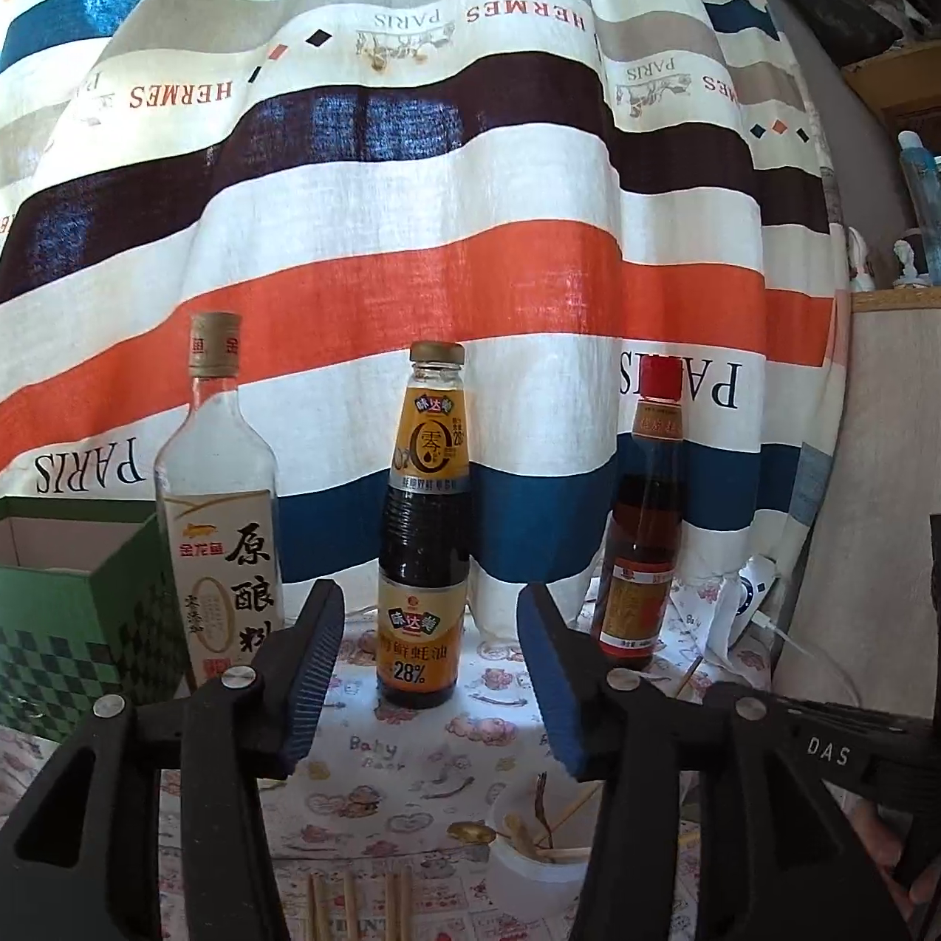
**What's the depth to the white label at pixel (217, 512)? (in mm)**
Measured from the camera, the white label at pixel (217, 512) is 217 mm away.

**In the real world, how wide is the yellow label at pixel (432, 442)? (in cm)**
Measured across, the yellow label at pixel (432, 442) comes to 4.1 cm.

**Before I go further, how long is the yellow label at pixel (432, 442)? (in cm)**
The maximum extent of the yellow label at pixel (432, 442) is roughly 6.0 cm.

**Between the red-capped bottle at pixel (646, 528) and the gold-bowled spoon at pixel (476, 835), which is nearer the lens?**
Between the red-capped bottle at pixel (646, 528) and the gold-bowled spoon at pixel (476, 835), the nearer to the camera turns out to be the gold-bowled spoon.

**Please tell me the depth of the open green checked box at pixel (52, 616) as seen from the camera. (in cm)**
The open green checked box at pixel (52, 616) sits 16.7 cm from the camera.

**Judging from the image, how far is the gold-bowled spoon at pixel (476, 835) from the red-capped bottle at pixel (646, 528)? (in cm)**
The Euclidean distance from the gold-bowled spoon at pixel (476, 835) to the red-capped bottle at pixel (646, 528) measures 24.7 cm.

